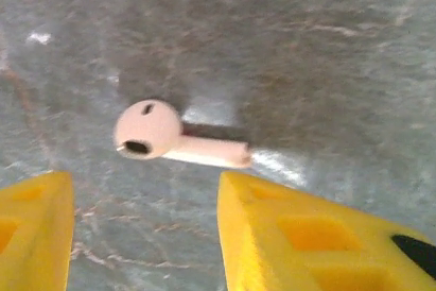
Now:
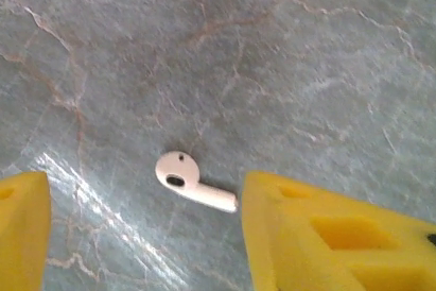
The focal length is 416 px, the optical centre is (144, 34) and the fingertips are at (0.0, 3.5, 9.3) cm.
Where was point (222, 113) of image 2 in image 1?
[192, 29]
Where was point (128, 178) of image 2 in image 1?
[101, 147]
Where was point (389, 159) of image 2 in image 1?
out of view
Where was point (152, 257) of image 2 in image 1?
[163, 238]
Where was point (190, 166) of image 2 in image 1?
[163, 119]
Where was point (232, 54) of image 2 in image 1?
out of view
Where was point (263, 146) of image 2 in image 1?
[269, 63]
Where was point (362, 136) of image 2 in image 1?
out of view
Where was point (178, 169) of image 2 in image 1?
[142, 129]
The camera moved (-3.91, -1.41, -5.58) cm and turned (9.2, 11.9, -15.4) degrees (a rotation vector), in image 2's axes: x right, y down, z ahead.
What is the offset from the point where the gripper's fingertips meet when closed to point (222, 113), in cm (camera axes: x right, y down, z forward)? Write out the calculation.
Same point in image 1: (192, 29)
Lens distortion: small
With the camera's turn undone = (192, 29) rotated by (-9.2, -11.9, 15.4) degrees = (97, 97)
Shift in x = 97 - 222 = -125 px
Pixels from centre = 97 - 144 = -47 px
Depth = (focal length * move right - pixels from centre * move ahead) / shift = (416 * (-3.91) - (-47) * (-5.58)) / (-125) = (-1626.56 - 262.26) / (-125) = -1888.82 / (-125) = 15.1 cm
Right of the camera = (x - centre x) * depth / focal length = (222 - 144) * 15.1 / 416 = 2.8 cm
Down from the camera = (y - centre y) * depth / focal length = (113 - 34) * 15.1 / 416 = 2.9 cm
From the fingertips = (right, down, depth) - fingertips = (2.8, 2.9, 15.1) - (0.0, 3.5, 9.3) = (2.8, -0.6, 5.8) cm
Would closing now pinch that exact spot? no
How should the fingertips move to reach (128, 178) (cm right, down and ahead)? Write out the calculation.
Same point in image 1: (101, 147)
Lens distortion: small
With the camera's turn undone = (101, 147) rotated by (-9.2, -11.9, 15.4) degrees = (-36, 200)
Shift in x = -36 - 128 = -164 px
Pixels from centre = -36 - 144 = -180 px
Depth = (focal length * move right - pixels from centre * move ahead) / shift = (416 * (-3.91) - (-180) * (-5.58)) / (-164) = (-1626.56 - 1004.4) / (-164) = -2630.96 / (-164) = 16.0 cm
Right of the camera = (x - centre x) * depth / focal length = (128 - 144) * 16.0 / 416 = -0.6 cm
Down from the camera = (y - centre y) * depth / focal length = (178 - 34) * 16.0 / 416 = 5.5 cm
From the fingertips = (right, down, depth) - fingertips = (-0.6, 5.5, 16.0) - (0.0, 3.5, 9.3) = (-0.6, 2.0, 6.7) cm
Would closing now pinch that exact spot? no
